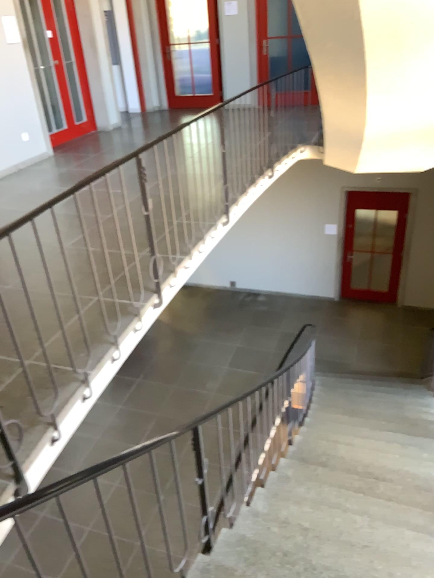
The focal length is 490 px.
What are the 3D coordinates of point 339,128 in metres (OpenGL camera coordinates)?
(1.08, 1.35, -4.26)

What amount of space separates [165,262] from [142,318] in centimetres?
71

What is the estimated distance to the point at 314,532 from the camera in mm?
2867

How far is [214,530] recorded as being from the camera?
2.74 m

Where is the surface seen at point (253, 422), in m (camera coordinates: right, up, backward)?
(0.23, -0.88, -3.07)

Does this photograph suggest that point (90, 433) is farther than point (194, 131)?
No

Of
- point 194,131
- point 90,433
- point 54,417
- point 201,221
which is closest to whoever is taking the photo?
point 54,417

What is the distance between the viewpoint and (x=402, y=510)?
332 centimetres

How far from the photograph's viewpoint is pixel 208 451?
2.54 metres

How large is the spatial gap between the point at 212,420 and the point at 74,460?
707 mm

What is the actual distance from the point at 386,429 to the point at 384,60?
3569mm

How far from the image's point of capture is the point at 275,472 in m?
3.69

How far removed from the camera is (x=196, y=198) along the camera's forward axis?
143 inches

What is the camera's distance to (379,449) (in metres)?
4.39

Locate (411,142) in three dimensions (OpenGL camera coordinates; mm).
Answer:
(1688, 1215, -4199)

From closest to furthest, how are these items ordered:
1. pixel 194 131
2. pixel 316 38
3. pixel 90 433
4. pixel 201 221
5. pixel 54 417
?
pixel 54 417 → pixel 90 433 → pixel 316 38 → pixel 194 131 → pixel 201 221

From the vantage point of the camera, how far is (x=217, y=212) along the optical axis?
4.12 m

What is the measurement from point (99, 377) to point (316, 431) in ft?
9.39

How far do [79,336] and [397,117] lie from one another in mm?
2868

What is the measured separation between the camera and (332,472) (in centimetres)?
382

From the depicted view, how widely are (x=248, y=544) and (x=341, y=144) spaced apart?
11.5ft

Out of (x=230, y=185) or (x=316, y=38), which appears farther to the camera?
(x=230, y=185)
